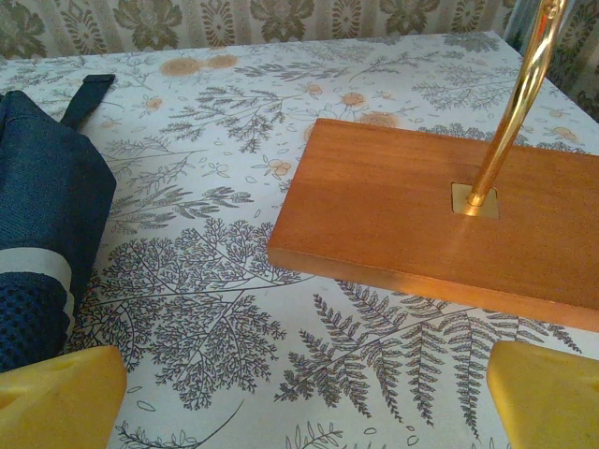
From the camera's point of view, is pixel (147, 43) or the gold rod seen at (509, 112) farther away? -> Pixel (147, 43).
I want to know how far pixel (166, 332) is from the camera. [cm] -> About 17.7 centimeters.
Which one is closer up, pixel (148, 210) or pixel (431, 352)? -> Pixel (431, 352).
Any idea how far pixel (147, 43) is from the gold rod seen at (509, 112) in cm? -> About 38.3 centimeters.
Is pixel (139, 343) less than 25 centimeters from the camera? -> Yes.
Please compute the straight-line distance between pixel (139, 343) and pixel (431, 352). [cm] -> About 13.8 centimeters.
